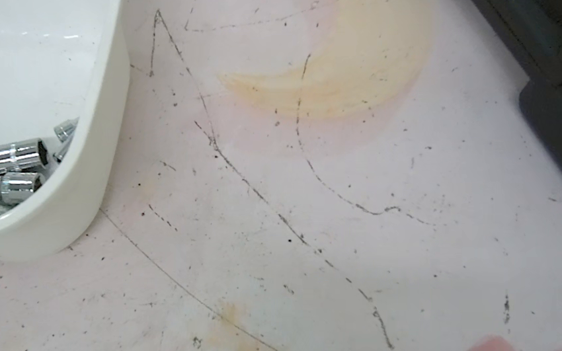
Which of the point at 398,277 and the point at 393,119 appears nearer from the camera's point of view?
the point at 398,277

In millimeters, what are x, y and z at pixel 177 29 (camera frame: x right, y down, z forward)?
(-69, -87, 289)

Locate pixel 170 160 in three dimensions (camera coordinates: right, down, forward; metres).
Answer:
(-0.064, -0.007, 0.248)

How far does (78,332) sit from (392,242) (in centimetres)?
16.4

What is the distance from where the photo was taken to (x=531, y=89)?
0.257 meters

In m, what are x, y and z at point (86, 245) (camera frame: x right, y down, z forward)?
(-0.104, 0.035, 0.223)

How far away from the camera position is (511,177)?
0.846 feet

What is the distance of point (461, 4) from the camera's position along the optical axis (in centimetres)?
31.0

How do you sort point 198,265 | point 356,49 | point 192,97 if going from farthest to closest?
point 356,49
point 192,97
point 198,265

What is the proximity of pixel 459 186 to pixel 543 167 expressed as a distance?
0.155ft

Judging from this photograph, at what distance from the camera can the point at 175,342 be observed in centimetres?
20.6

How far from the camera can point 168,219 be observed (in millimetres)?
233

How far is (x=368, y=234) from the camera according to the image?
23.8 centimetres

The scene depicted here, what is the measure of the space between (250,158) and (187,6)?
0.377 ft

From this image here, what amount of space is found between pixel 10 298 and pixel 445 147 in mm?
245

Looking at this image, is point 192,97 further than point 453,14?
No

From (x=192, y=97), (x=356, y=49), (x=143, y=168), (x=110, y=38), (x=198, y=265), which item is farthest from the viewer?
(x=356, y=49)

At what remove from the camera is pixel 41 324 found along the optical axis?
0.204 m

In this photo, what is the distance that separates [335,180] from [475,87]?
102mm

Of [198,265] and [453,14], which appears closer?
[198,265]

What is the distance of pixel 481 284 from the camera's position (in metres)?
0.231

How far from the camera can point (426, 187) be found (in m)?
0.252

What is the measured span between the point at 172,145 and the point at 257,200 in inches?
2.30
